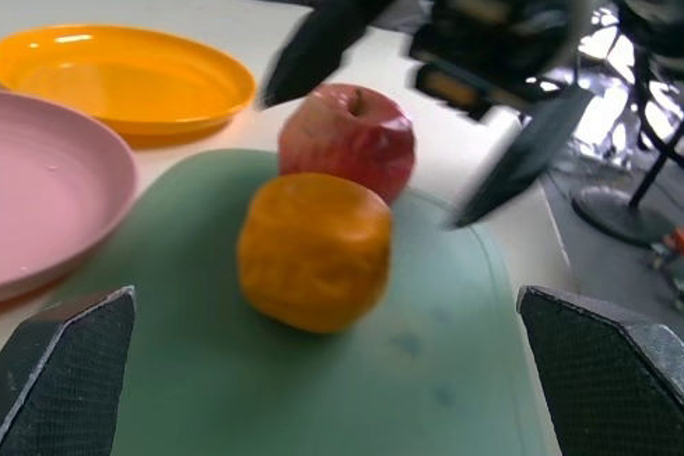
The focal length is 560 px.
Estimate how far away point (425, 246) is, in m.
0.320
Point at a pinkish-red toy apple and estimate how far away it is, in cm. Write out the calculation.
Location: (350, 133)
Edge pixels: (287, 120), (414, 155)
Size in pixels = √((414 - 287)² + (155 - 120)²) = 132 px
Actual size ≈ 7.0 cm
Distance = focal length · actual size / size in pixels = 560 · 7.0 / 132 = 29.7 cm
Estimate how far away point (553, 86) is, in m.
0.207
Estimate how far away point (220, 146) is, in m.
0.379
